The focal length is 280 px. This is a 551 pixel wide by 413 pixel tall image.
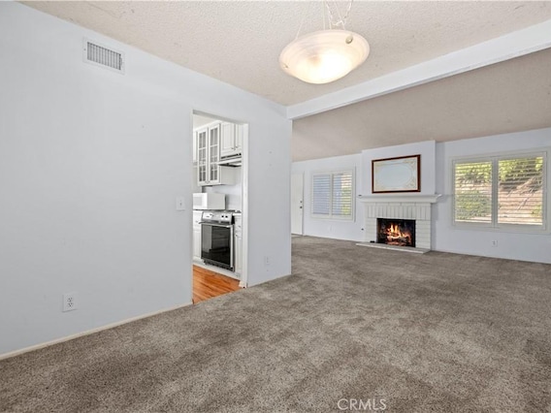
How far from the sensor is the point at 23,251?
6.34 feet

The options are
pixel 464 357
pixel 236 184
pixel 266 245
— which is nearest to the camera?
pixel 464 357

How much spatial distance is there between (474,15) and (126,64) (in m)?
2.79

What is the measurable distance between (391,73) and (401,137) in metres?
3.34

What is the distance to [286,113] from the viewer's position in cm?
402

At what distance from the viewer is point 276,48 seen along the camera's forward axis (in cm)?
251

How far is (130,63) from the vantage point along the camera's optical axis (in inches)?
96.4

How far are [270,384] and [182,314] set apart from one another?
1306 millimetres

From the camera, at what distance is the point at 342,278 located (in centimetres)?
395

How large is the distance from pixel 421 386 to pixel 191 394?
1.33 m

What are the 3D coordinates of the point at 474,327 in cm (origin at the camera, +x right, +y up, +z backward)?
(171, -104, -248)

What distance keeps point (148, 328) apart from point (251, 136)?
93.1 inches

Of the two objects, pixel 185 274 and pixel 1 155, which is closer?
pixel 1 155

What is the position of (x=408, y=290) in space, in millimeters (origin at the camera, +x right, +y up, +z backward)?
(1611, -1018, -3476)

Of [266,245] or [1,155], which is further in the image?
[266,245]

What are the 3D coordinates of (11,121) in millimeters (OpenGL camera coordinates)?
(-1816, 582, -1876)

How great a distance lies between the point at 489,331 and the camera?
2411mm

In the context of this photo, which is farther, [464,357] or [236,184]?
[236,184]

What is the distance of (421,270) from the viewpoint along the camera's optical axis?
14.8 ft

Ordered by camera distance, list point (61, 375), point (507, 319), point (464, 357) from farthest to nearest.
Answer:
point (507, 319), point (464, 357), point (61, 375)

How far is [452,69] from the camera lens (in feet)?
8.82

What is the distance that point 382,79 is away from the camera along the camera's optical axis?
123 inches

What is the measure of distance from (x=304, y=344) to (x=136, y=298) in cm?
154
